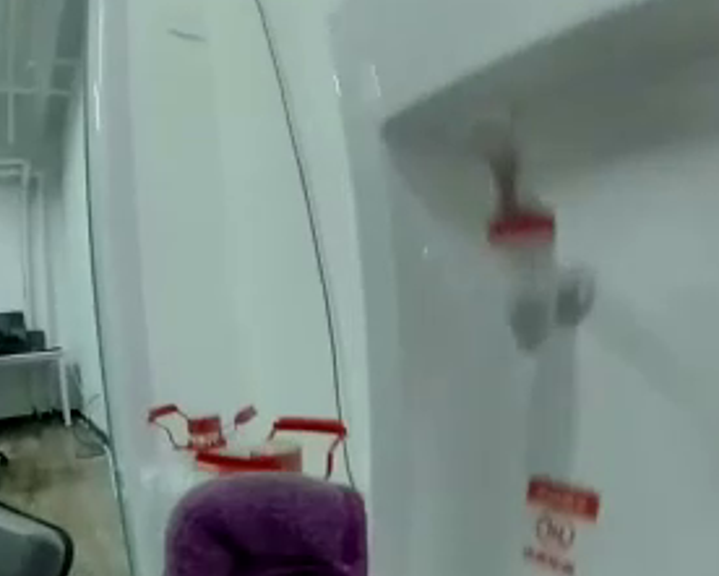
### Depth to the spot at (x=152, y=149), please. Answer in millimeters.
~742 millimeters

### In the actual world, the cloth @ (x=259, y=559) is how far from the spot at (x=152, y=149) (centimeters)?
~85.4 centimeters

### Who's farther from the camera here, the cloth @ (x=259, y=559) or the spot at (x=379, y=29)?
the spot at (x=379, y=29)

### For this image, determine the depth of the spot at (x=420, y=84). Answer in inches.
~7.4 inches

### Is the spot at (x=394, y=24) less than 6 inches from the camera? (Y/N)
N

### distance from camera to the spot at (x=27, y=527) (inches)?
~3.1 inches

